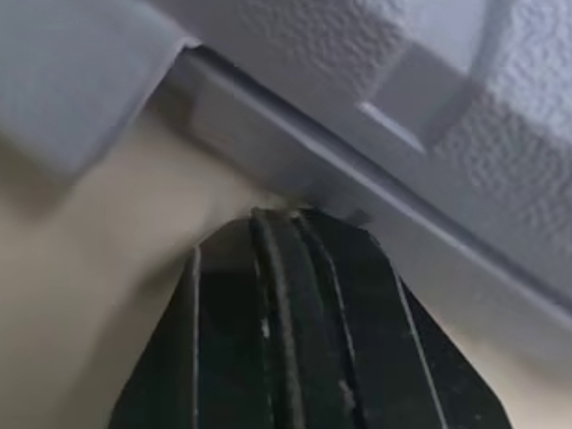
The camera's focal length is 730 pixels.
Operator: Under 6 inches from the camera, the spot at pixel [403, 69]?
Robot: yep
Operator: Straight-line distance, the spot at pixel [396, 54] to the spot at pixel [145, 25]?
Robot: 1.0 inches
Operator: camera to the spot at pixel [318, 13] distance pls
Robot: 2.5 inches
Operator: Between the spot at pixel [403, 69] and the spot at pixel [318, 13], what's the distance?
Robot: 0.3 inches
Operator: The spot at pixel [396, 54] and the spot at pixel [0, 190]: which of them is farther from the lens?
Robot: the spot at pixel [0, 190]
Operator: Let me know whether the spot at pixel [225, 88] is farther from the camera than 2 inches.
Robot: yep
